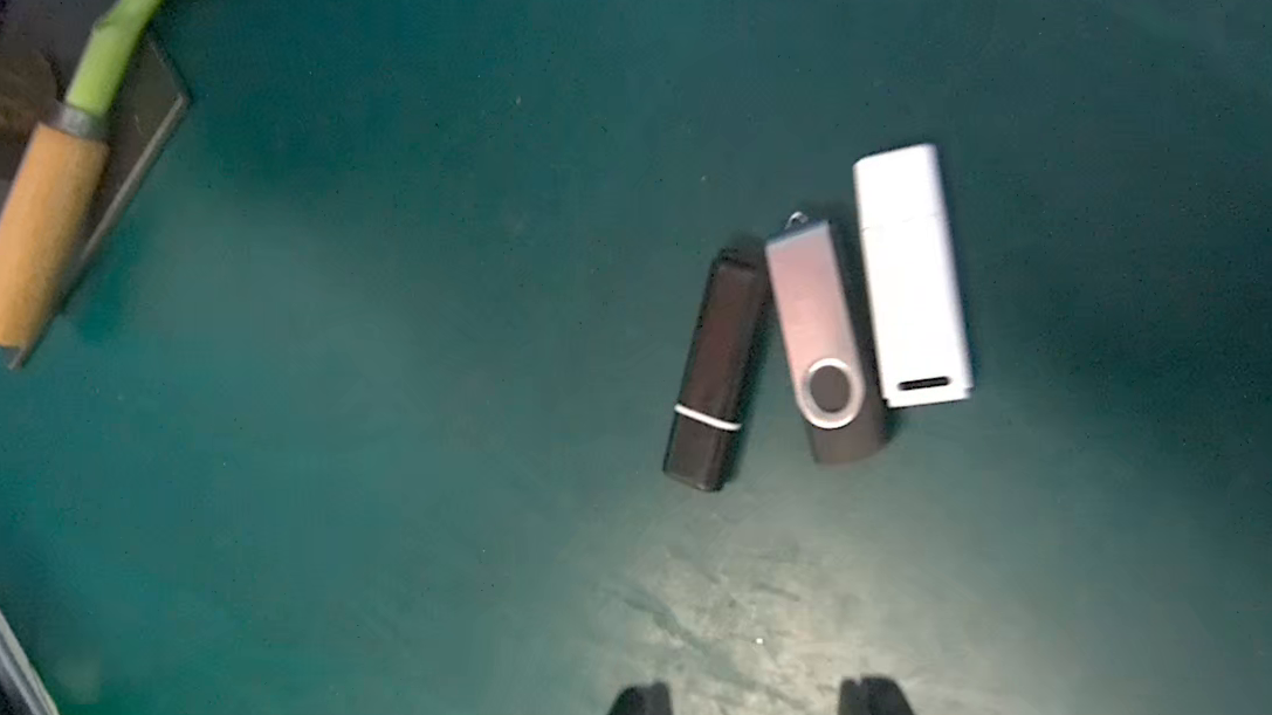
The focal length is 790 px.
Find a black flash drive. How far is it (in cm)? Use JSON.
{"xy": [719, 371], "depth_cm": 20.1}
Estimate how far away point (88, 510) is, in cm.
30.3
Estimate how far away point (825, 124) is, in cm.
20.5
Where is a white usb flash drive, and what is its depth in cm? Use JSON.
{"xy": [898, 180], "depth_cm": 19.0}
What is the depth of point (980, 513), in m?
0.181
